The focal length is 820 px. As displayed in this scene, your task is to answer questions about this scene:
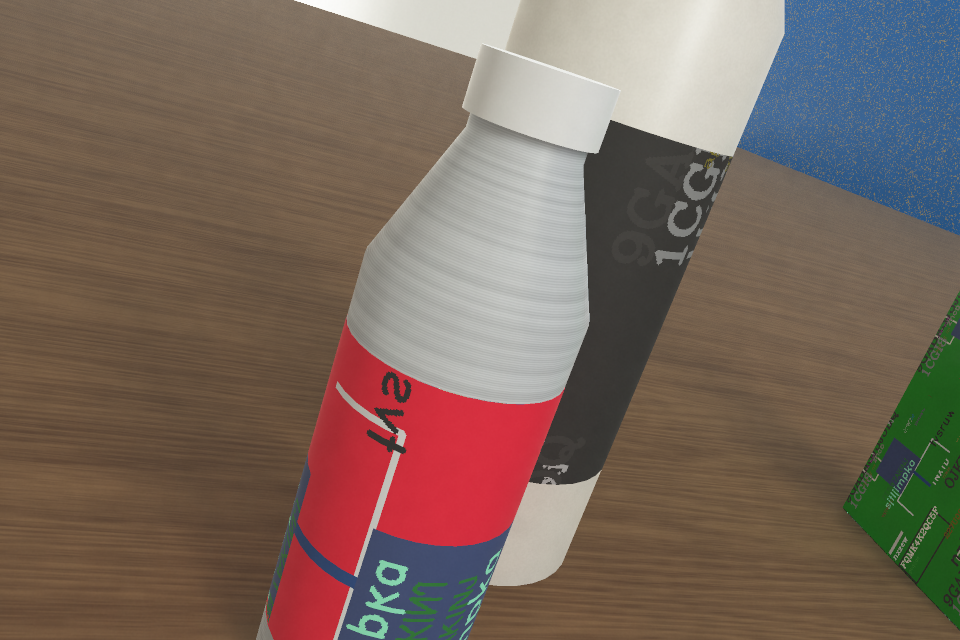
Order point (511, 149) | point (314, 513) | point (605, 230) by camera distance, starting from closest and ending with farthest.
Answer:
point (511, 149), point (314, 513), point (605, 230)

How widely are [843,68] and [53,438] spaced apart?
439.0cm

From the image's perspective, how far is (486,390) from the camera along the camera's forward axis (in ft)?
0.537

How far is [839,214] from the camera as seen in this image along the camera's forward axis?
228.5 centimetres

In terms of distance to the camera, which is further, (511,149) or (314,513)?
(314,513)

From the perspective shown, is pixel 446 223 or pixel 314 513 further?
pixel 314 513

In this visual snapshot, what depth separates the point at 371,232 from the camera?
611mm

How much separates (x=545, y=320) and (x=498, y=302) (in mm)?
11

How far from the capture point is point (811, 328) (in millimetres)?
785

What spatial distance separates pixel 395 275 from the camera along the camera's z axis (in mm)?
163

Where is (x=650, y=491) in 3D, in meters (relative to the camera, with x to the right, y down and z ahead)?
(0.076, 0.076, 0.364)

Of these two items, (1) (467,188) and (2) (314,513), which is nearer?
(1) (467,188)

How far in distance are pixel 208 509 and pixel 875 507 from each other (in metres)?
0.307

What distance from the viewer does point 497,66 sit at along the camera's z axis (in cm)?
15.7

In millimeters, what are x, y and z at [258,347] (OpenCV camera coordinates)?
(-101, 13, 374)

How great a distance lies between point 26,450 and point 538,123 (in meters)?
0.198

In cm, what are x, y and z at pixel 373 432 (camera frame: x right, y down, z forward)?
(-2.2, 2.3, 17.0)

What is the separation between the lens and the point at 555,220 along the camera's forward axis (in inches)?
6.42

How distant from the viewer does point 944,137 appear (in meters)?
3.429

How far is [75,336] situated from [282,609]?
19.0cm

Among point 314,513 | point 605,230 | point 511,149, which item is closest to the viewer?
point 511,149

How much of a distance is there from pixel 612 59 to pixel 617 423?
0.114 m

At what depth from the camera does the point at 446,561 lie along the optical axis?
17.9 cm
